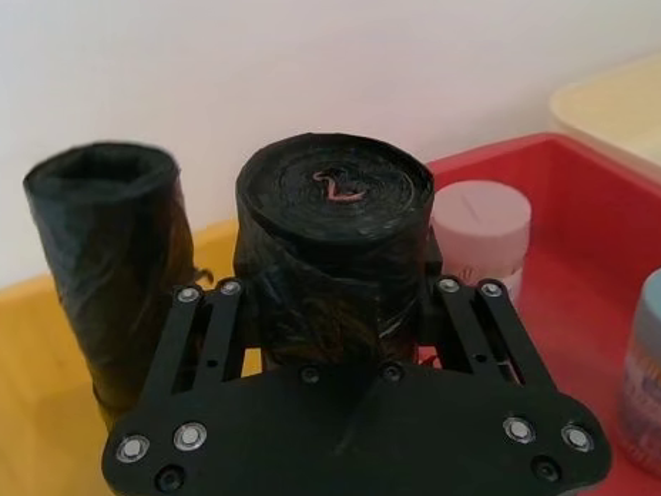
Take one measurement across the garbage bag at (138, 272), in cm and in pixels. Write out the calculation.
Actual size ≈ 4.4 cm
Endpoints: (58, 298), (191, 256)
Apparent size = sqrt((191 - 58)^2 + (298 - 256)^2) = 139 px
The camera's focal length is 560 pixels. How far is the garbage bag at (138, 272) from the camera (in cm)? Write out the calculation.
Distance = focal length * actual size / apparent size = 560 * 4.4 / 139 = 17.7 cm
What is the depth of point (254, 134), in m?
0.381
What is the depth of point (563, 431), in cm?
10.5
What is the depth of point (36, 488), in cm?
24.9
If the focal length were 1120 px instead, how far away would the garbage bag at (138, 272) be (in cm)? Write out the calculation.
Distance = focal length * actual size / apparent size = 1120 * 4.4 / 139 = 35.5 cm
